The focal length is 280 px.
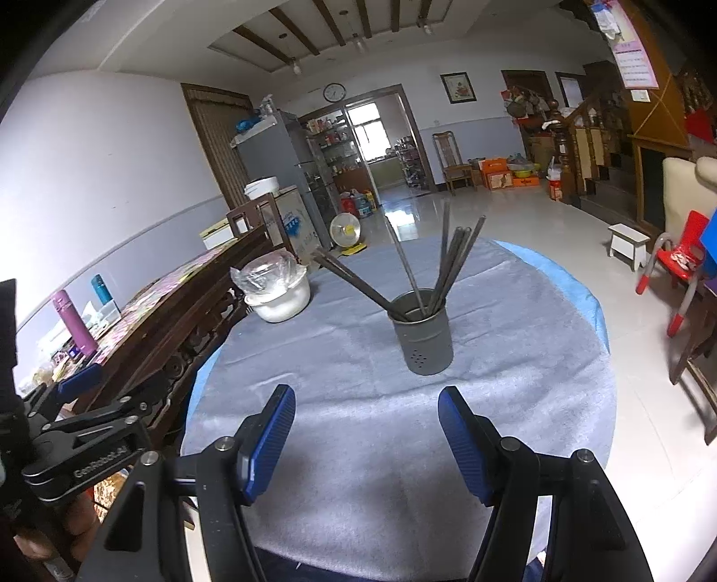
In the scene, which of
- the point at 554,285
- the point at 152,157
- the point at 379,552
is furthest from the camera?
the point at 152,157

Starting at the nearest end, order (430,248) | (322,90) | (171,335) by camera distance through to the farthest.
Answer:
1. (171,335)
2. (430,248)
3. (322,90)

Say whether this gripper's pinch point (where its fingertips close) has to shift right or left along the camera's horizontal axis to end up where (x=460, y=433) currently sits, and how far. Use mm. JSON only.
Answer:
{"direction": "right", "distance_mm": 38}

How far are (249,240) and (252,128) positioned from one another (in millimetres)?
2331

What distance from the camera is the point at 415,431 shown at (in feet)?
1.00

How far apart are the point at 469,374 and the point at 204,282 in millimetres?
701

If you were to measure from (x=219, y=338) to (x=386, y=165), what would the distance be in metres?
4.58

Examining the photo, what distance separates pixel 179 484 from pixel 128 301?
1.67 metres

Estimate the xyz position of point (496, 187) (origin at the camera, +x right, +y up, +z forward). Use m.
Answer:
(1.933, 1.838, 3.316)

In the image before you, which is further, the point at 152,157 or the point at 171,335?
the point at 152,157

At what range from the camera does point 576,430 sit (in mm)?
209

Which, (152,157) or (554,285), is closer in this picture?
(554,285)

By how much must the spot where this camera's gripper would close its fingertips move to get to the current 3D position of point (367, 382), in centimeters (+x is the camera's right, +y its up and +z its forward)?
(0.8, -6.4, 27.7)

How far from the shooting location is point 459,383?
1.089ft

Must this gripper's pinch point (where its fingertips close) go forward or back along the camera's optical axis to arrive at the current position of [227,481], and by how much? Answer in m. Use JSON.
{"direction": "back", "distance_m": 0.063}

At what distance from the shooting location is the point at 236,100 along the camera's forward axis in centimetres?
250.1

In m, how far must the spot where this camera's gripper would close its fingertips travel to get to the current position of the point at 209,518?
0.09

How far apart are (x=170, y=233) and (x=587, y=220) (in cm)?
343.1

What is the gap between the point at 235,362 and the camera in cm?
57.7

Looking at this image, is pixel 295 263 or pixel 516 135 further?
pixel 516 135

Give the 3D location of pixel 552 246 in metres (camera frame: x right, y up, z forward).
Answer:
(1.405, 0.511, 1.635)

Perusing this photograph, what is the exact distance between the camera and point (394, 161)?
4246 millimetres

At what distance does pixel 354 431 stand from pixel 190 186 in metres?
2.35

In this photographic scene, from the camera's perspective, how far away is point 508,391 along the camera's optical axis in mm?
295

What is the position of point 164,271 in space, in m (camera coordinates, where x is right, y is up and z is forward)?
(-1.295, 0.287, 1.457)

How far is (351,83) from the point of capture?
3.16 metres

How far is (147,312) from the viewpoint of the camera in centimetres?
52.3
